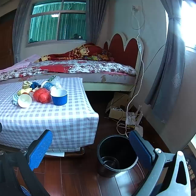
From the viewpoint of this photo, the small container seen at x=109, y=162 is 580 millimetres away.
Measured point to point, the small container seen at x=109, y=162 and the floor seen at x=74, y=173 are 280 millimetres apart.
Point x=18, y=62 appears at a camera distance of 1198 millimetres.
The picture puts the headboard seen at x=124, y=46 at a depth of 1249 millimetres.
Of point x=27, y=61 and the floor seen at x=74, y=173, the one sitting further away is point x=27, y=61.
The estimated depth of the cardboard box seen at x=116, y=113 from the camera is 999 millimetres.
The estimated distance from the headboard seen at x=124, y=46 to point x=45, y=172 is 1738 millimetres.
